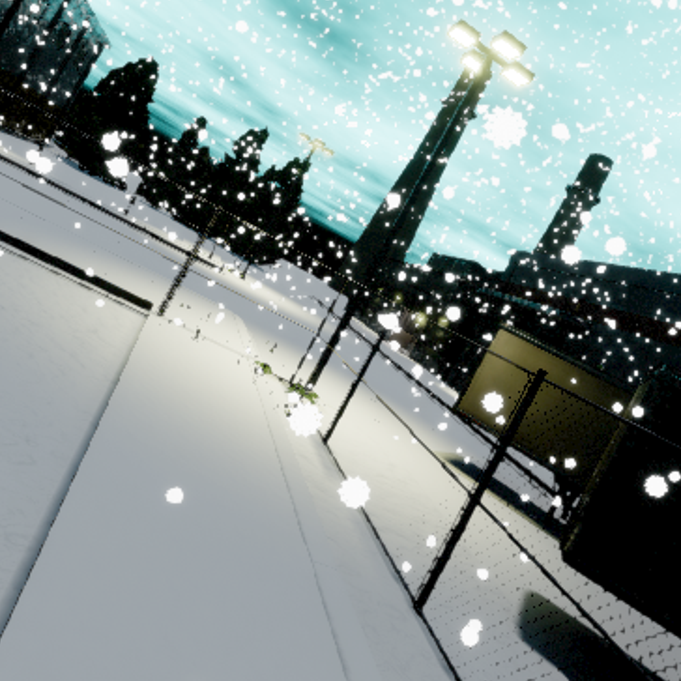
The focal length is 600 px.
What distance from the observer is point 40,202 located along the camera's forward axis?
24259 millimetres

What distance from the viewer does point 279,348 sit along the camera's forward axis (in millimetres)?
20663

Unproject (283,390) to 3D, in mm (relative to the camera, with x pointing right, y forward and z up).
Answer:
(-1291, 14430, -1087)

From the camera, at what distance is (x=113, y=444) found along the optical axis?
685 centimetres

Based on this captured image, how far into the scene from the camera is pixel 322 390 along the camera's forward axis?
694 inches

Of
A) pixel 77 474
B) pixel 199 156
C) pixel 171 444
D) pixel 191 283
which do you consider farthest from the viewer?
pixel 199 156

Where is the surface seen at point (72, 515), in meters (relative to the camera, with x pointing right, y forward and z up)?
(-2.16, 5.25, -1.38)

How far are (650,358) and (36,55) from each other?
6187cm

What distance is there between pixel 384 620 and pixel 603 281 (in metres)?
30.8

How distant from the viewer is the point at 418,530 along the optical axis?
9.87 m

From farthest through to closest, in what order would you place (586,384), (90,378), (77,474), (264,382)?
(586,384) → (264,382) → (90,378) → (77,474)

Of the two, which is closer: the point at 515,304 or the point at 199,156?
the point at 515,304

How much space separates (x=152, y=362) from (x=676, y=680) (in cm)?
994

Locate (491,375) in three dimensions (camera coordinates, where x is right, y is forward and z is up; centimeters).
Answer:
(418, 1639, -89)

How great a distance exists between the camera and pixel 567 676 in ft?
25.7

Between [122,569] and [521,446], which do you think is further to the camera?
[521,446]

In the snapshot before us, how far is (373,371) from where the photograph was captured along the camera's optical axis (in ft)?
93.9

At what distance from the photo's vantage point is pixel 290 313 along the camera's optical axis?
3477 centimetres

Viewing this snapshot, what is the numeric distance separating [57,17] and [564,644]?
69.0 meters

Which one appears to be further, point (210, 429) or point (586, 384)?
point (586, 384)

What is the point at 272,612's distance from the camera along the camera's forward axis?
5.39 metres

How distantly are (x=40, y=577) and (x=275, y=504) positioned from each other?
3.42 meters

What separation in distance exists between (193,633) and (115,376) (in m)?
5.50
